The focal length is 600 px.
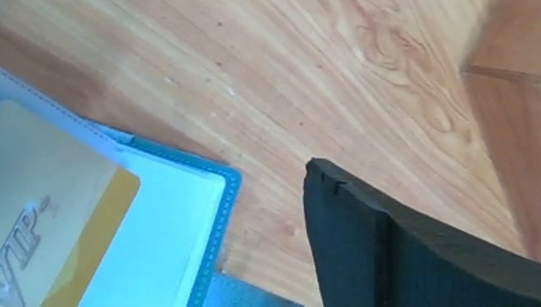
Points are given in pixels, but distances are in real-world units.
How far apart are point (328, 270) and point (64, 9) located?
0.337ft

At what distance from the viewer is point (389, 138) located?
0.336m

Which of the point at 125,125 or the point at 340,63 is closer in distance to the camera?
the point at 125,125

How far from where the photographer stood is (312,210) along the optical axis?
14.8 centimetres

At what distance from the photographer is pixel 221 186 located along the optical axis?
227 mm

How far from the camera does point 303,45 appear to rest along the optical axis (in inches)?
10.22

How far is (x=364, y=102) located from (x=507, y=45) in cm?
12.4

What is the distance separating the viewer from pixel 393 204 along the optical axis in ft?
0.388

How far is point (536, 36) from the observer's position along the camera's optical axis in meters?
0.377

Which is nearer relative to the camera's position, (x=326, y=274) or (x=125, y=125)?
(x=326, y=274)

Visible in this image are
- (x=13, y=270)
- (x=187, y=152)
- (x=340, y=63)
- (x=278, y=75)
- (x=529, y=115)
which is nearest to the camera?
(x=13, y=270)

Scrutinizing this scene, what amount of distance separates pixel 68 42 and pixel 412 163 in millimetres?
241

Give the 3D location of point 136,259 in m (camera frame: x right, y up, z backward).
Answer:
(-0.046, -0.036, -0.205)

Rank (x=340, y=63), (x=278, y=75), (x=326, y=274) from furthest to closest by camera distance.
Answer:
(x=340, y=63) > (x=278, y=75) > (x=326, y=274)

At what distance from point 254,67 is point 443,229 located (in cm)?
14.3

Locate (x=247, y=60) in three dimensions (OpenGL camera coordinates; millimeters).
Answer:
(-9, 36, -234)

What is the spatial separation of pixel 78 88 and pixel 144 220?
0.173ft

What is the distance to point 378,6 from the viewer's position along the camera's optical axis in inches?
11.70

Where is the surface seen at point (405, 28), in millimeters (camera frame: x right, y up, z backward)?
(68, 65, -322)

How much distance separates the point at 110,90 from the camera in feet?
0.613

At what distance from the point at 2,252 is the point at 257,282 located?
0.140m

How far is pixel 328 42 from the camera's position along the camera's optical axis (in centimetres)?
27.2
